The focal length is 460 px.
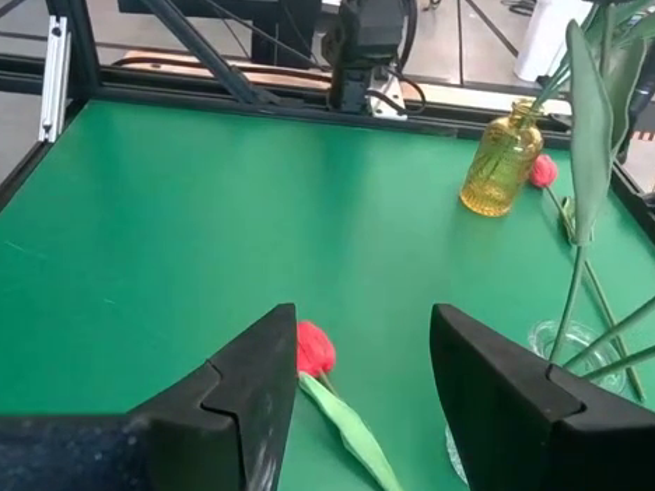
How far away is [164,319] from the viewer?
1.244 feet

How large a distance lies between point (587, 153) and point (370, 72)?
45.7 cm

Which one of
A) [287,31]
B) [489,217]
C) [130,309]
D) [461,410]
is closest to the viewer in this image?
[461,410]

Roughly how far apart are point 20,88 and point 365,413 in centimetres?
63.2

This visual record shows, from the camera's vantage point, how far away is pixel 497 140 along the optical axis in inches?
19.44

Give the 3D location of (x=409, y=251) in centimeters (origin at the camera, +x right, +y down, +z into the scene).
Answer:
(8.6, 0.6, 48.0)

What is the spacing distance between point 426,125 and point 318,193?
0.752 ft

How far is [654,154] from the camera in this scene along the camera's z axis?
2.629 meters

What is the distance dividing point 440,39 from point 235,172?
354.0 cm

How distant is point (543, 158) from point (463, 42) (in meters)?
3.411

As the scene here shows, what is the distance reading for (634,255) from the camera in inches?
20.60

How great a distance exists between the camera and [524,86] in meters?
3.113

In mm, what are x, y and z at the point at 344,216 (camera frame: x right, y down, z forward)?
(19, -33, 507)

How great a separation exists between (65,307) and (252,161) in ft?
0.897

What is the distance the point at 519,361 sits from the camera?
0.075m

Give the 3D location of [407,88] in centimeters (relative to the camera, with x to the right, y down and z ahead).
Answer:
(12.9, -25.2, 73.0)

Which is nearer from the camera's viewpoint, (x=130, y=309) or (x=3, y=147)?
(x=130, y=309)

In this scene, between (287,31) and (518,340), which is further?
(287,31)

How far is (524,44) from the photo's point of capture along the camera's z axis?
314.3cm

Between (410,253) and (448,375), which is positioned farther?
(410,253)

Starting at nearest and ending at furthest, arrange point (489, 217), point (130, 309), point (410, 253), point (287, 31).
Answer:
point (130, 309), point (410, 253), point (489, 217), point (287, 31)

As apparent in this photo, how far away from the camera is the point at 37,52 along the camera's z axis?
2576 mm

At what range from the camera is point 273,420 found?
3.14 inches
